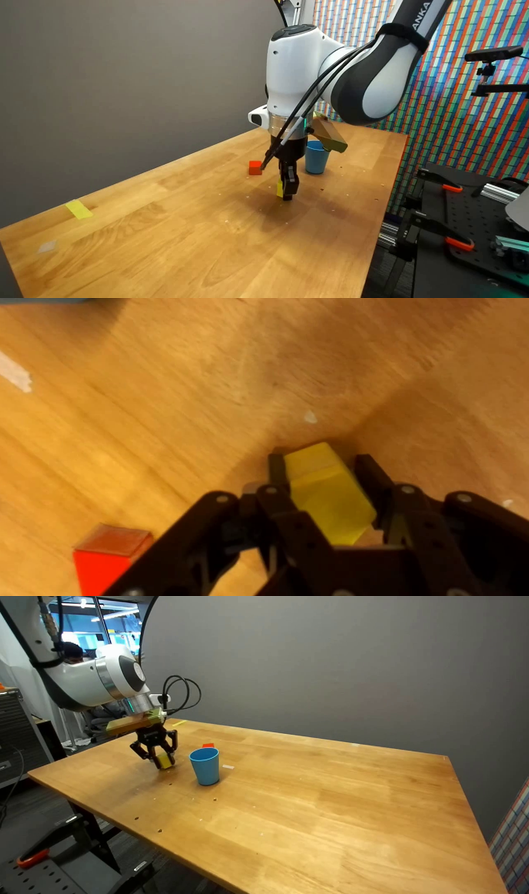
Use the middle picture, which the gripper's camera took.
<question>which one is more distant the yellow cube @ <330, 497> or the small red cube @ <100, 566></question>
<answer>The small red cube.</answer>
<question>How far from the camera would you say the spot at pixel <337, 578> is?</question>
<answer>7.4 cm.</answer>
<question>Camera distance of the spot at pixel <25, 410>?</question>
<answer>20.3 cm.</answer>
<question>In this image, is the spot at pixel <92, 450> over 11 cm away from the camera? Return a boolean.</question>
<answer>True</answer>
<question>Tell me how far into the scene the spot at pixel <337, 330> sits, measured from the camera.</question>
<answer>15.8 cm.</answer>
